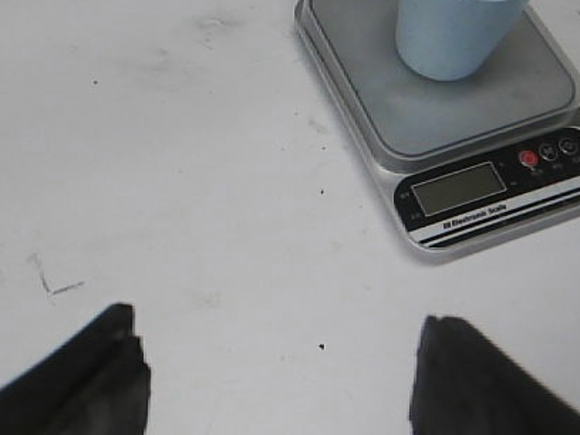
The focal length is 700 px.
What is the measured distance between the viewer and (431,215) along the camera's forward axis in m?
0.400

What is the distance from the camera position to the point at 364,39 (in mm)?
434

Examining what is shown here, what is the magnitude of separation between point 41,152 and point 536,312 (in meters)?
0.307

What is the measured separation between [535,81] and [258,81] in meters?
0.176

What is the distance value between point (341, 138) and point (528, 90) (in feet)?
0.386

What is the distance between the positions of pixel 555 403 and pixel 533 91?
373 mm

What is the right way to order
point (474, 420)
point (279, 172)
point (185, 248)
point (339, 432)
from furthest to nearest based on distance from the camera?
1. point (279, 172)
2. point (185, 248)
3. point (339, 432)
4. point (474, 420)

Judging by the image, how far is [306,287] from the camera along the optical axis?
15.64 inches

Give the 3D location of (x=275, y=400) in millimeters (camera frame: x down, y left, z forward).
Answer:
(95, 8, 368)

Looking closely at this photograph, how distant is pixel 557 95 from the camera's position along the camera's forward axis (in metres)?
0.428

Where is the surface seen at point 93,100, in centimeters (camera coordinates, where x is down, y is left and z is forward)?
(-7.5, 12.6, 44.5)

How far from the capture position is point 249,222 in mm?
414

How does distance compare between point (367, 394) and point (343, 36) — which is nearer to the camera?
point (367, 394)

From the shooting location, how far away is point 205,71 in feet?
1.515

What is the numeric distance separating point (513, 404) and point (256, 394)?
294 mm

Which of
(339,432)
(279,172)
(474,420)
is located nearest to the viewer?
(474,420)

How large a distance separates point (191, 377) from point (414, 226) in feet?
0.486

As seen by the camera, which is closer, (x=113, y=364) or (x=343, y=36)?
(x=113, y=364)

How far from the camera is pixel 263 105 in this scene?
0.453 metres

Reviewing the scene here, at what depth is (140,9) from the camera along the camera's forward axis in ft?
1.584

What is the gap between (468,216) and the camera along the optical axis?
402 millimetres

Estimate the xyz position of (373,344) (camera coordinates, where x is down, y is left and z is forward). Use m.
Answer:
(0.070, -0.046, 0.385)
